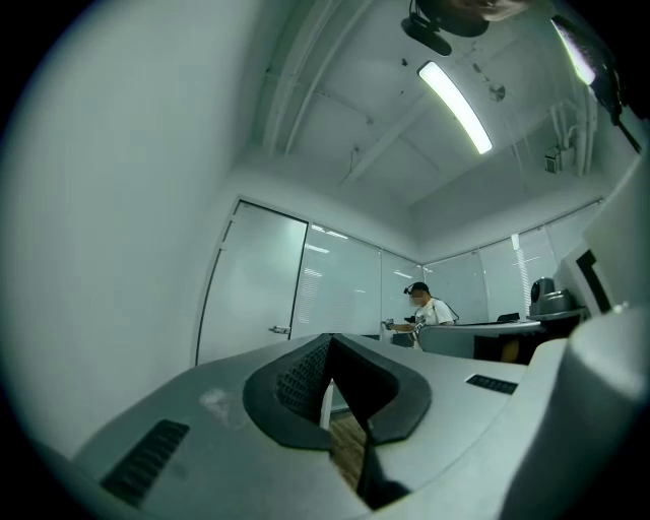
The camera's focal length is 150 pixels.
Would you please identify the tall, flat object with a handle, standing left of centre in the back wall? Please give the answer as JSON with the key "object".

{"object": "door"}

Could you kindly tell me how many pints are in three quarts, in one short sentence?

There are six pints in three quarts.

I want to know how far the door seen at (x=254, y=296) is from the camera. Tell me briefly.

Around 148 centimeters.

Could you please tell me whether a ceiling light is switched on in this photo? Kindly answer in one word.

Yes

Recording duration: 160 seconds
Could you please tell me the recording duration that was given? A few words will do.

160 seconds

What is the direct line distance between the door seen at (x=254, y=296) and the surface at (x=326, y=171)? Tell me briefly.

222 centimeters or so.

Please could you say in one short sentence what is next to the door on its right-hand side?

A glass panel is next to the door on its right.

